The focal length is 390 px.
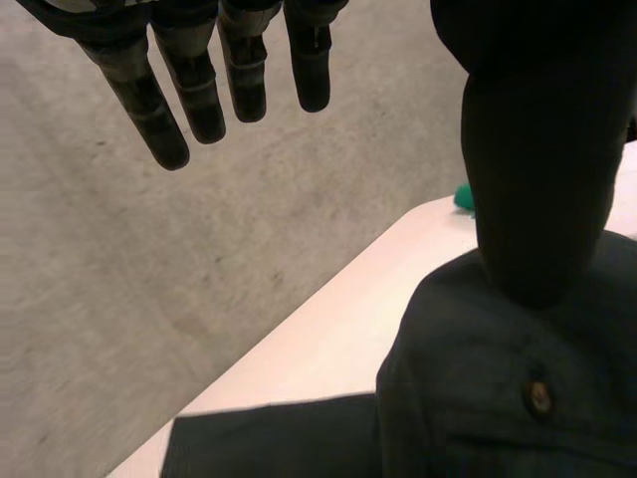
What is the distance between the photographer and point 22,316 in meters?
0.53

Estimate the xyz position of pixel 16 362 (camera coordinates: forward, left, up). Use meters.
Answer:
(0.520, 0.407, -0.162)

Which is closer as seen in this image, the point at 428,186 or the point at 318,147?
the point at 318,147

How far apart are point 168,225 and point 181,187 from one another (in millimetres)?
72

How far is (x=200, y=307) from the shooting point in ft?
2.20

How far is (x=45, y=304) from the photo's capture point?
1.795 ft

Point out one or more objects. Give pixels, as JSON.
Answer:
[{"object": "garment", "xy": [479, 397]}]

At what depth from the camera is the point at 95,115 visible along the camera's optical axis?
24.30 inches

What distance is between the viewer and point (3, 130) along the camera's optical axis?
0.55m

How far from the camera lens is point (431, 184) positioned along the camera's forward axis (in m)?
1.07

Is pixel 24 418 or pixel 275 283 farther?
pixel 275 283

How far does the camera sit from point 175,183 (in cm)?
67.5

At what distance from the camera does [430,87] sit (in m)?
1.12

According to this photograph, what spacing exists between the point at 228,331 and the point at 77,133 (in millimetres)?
400

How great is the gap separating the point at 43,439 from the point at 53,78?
1.718 ft

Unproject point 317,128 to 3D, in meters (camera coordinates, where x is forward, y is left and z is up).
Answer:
(0.869, 0.006, 0.252)

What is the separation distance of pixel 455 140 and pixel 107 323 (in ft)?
3.33

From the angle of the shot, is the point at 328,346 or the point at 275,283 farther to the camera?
the point at 275,283
